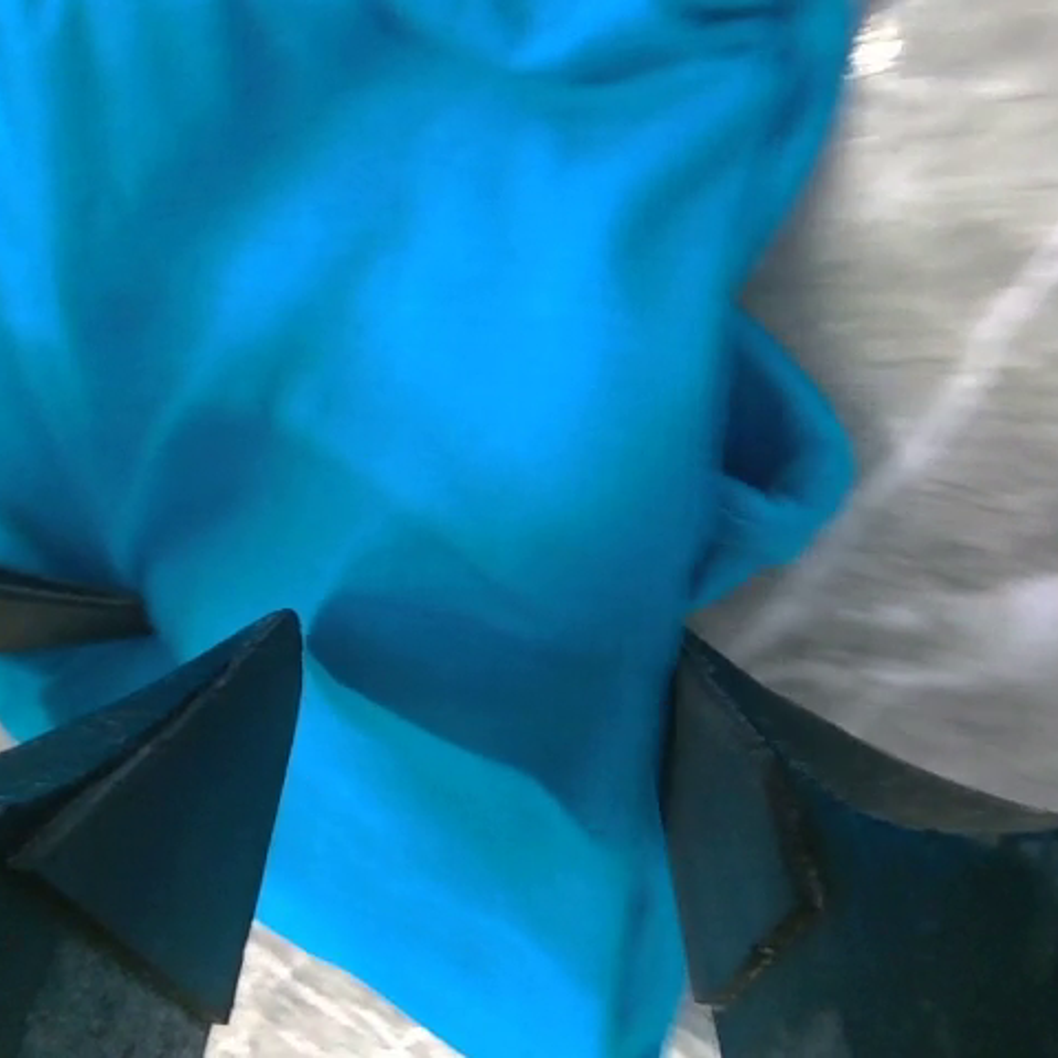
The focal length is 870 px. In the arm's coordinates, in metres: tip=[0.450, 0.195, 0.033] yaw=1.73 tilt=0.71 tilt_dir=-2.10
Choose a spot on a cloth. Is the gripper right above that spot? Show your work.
Cloth: at (329, 309)
Spot straight below the gripper: (469, 631)
Gap right in the image ≈ -0.026 m
Gap up in the image ≈ 0.052 m
Image right, in the arm's axes = (cos(yaw), sin(yaw)) = (cos(1.73), sin(1.73)) = (-0.159, 0.987)
Image up, in the arm's axes = (-sin(yaw), cos(yaw)) = (-0.987, -0.159)
Move = gap right * image right + gap up * image up = -0.026 * (-0.159, 0.987) + 0.052 * (-0.987, -0.159) = (-0.047, -0.034) m
Target = tip + move = (0.450, 0.195) + (-0.047, -0.034) = (0.403, 0.161) m
Length of the move = sqrt((-0.047)^2 + (-0.034)^2) = 0.058 m
Lined up (within 0.02 m)? 0.058 >= 0.02, so no
